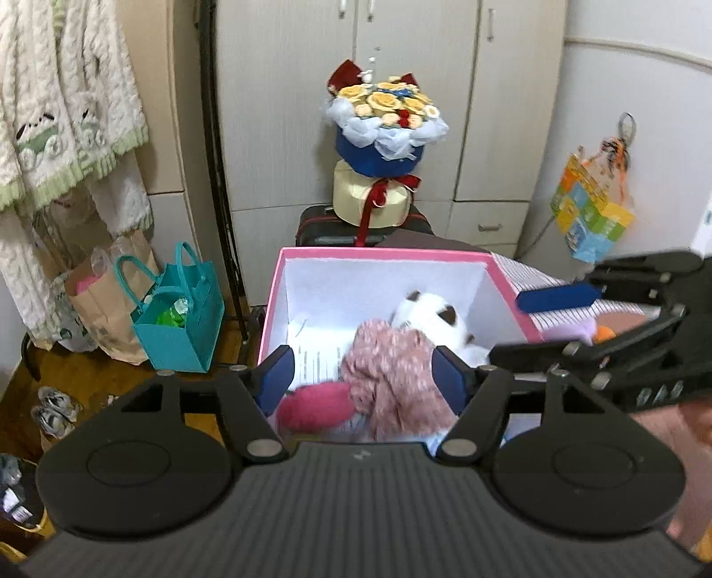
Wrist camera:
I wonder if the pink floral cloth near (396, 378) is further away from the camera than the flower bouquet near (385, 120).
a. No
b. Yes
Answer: a.
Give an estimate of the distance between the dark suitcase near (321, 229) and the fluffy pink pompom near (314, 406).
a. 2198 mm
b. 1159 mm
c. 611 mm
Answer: c.
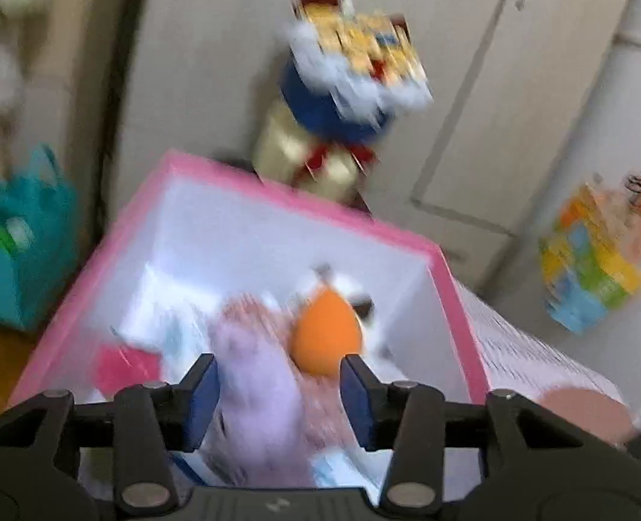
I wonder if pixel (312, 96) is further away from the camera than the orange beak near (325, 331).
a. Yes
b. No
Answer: a.
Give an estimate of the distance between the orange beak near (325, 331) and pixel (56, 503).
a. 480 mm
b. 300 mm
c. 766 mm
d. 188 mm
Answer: d.
